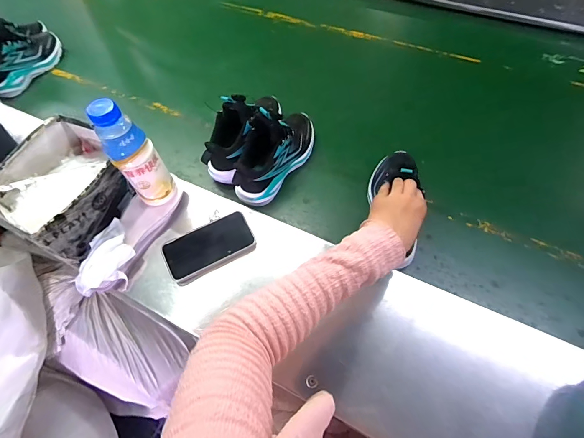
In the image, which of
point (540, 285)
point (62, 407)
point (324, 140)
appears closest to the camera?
point (540, 285)

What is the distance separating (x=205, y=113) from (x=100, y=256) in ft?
1.30

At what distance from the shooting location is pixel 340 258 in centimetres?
40.9

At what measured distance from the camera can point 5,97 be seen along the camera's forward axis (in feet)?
2.77

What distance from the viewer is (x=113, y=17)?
106.1cm

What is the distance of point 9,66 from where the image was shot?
2.719 feet

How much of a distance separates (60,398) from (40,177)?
0.60m

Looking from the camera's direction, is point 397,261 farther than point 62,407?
No

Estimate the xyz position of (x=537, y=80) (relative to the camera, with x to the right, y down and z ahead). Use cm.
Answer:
(58.1, -32.8, 78.5)

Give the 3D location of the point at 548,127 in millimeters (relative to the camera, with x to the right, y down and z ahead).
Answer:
(641, -228, 829)

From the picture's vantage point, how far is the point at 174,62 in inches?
35.96

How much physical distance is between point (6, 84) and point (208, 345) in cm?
93.6

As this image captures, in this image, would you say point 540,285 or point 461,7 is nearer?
point 540,285

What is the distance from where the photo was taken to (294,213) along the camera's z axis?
638 millimetres

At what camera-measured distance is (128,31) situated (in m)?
1.02

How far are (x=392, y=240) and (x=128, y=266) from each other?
43.2cm

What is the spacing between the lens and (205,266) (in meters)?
0.56

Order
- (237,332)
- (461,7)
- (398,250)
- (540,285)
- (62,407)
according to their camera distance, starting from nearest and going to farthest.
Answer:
1. (237,332)
2. (398,250)
3. (540,285)
4. (62,407)
5. (461,7)

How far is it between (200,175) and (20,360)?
1.839 feet

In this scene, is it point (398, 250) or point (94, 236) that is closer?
point (398, 250)

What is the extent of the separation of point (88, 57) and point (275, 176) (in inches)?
29.14

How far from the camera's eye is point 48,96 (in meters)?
0.86

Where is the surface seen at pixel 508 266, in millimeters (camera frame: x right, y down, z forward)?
(364, 79, 556)
